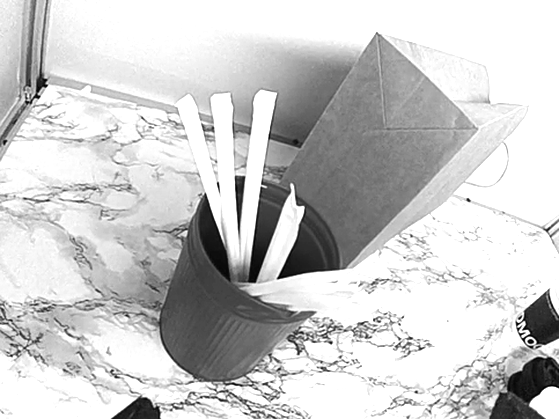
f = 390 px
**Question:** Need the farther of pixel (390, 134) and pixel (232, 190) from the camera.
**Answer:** pixel (390, 134)

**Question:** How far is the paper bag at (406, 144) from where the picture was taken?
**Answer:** about 12.0 inches

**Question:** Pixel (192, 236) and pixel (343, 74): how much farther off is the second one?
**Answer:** about 12.2 inches

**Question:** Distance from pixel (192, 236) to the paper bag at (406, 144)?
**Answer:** about 7.3 inches

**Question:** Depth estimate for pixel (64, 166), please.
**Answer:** about 16.0 inches

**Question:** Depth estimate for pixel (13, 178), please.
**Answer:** about 14.5 inches

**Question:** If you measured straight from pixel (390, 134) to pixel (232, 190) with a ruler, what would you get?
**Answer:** about 5.6 inches

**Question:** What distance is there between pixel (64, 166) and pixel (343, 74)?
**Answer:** about 15.6 inches

